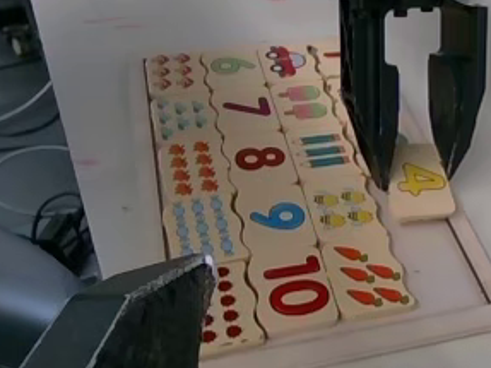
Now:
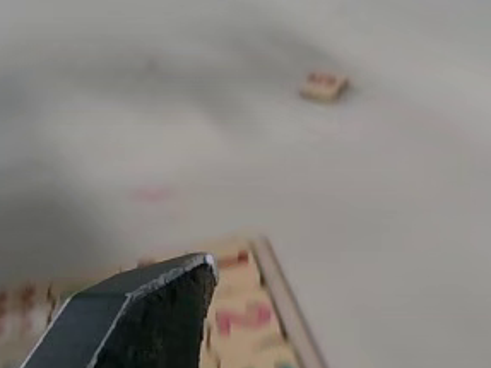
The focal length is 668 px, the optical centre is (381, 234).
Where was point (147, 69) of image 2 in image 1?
out of view
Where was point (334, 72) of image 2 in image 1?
out of view
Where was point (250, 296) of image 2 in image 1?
hidden
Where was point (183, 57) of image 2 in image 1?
out of view
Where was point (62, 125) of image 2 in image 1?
out of view
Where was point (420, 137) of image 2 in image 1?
out of view
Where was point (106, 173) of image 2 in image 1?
out of view
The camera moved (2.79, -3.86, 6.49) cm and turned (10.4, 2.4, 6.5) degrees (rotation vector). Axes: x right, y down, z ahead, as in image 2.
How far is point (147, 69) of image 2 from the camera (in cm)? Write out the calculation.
Match in image 1: out of view, so can't triangulate
Estimated depth: about 47.5 cm
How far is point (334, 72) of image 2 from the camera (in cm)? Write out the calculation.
Match in image 1: out of view, so can't triangulate
Estimated depth: about 47.8 cm
